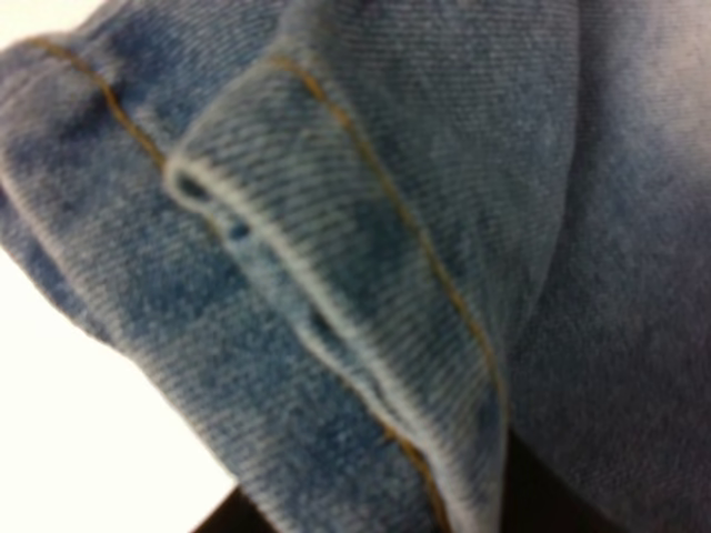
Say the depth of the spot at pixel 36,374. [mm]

about 217 mm

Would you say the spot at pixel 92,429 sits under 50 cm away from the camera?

yes

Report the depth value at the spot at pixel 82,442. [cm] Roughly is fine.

about 22 cm

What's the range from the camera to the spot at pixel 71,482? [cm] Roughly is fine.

about 22 cm

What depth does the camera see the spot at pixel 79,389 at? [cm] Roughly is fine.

about 22 cm

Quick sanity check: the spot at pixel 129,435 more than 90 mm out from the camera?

yes

